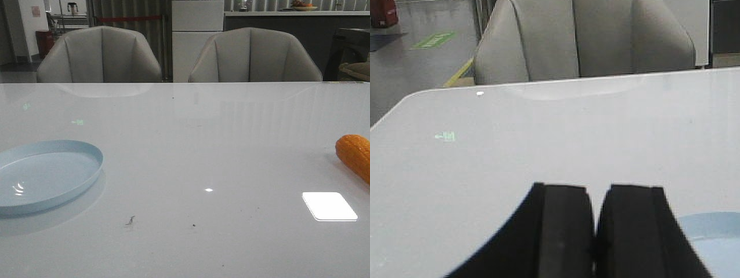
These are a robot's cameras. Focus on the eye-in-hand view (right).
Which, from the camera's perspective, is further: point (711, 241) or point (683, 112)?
point (683, 112)

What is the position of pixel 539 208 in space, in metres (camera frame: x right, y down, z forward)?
(-0.003, 0.014, 0.106)

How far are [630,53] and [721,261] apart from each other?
2.569ft

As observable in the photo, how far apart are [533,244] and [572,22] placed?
1.11 metres

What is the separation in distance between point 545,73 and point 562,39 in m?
0.09

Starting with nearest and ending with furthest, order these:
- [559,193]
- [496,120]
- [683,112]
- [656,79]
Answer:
[559,193] → [683,112] → [496,120] → [656,79]

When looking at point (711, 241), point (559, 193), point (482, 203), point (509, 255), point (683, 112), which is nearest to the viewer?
point (509, 255)

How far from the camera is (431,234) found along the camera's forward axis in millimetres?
494

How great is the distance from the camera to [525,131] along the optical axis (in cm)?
70.5

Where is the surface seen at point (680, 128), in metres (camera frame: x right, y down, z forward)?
(0.167, -0.015, 0.653)

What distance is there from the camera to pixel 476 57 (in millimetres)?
1072

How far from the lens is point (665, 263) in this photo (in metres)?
0.09

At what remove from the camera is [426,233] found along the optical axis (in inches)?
19.55

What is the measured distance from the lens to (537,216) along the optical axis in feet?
0.34

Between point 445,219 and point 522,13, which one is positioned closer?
point 445,219

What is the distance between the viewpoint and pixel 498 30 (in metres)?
1.09

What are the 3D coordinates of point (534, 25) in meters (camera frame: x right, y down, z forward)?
(-0.045, -0.257, 1.131)

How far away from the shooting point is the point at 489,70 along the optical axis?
1060mm

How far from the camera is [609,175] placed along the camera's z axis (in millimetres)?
555

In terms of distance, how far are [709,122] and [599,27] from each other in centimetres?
55.1

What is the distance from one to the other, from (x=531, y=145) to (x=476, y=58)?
46.8 cm

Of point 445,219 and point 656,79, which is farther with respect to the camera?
point 656,79

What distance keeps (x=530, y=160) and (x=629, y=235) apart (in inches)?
20.66
